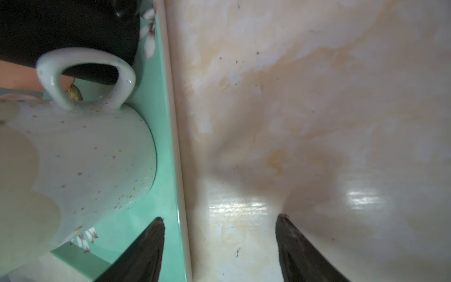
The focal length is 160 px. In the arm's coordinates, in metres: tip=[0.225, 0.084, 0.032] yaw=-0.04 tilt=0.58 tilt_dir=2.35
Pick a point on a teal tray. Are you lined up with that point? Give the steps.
Teal tray: at (118, 229)
Spot straight below the gripper: (234, 207)
Gap right in the image ≈ -0.143 m
Gap up in the image ≈ -0.060 m
Image right, in the arm's axes = (cos(yaw), sin(yaw)) = (cos(-0.04), sin(-0.04)) = (0.999, -0.040)
Image up, in the arm's axes = (-sin(yaw), cos(yaw)) = (0.040, 0.999)
Move = gap right × image right + gap up × image up = -0.143 × (0.999, -0.040) + (-0.060) × (0.040, 0.999) = (-0.145, -0.054) m
New position = tip + move = (0.225, 0.084) + (-0.145, -0.054) = (0.080, 0.030) m
Length of the move = √((-0.145)² + (-0.054)²) = 0.155 m
Lined up (within 0.02 m)? 0.155 ≥ 0.02, so no
